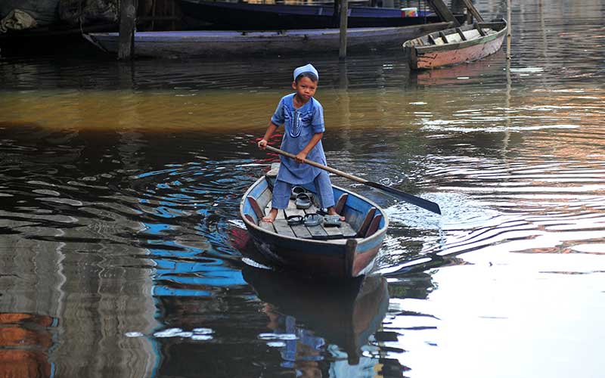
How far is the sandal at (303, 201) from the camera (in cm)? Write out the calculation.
Opposite edges: (294, 202), (312, 202)
Real size ≈ 14.5 cm
Apparent size = 312 - 294 = 18 px
Focal length ≈ 1570 px
Depth = focal length * real size / apparent size = 1570 * 14.5 / 18 = 1264.7 cm
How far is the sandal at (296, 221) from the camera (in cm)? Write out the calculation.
Opposite edges: (286, 221), (303, 219)
Real size ≈ 13.4 cm
Apparent size = sqrt((303 - 286)^2 + (221 - 219)^2) = 17 px
Depth = focal length * real size / apparent size = 1570 * 13.4 / 17 = 1237.5 cm
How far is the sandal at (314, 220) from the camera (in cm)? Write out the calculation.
Opposite edges: (303, 220), (323, 220)
Real size ≈ 14.9 cm
Apparent size = 323 - 303 = 20 px
Depth = focal length * real size / apparent size = 1570 * 14.9 / 20 = 1169.7 cm
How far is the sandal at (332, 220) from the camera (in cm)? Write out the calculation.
Opposite edges: (323, 220), (341, 220)
Real size ≈ 13.8 cm
Apparent size = 341 - 323 = 18 px
Depth = focal length * real size / apparent size = 1570 * 13.8 / 18 = 1203.7 cm
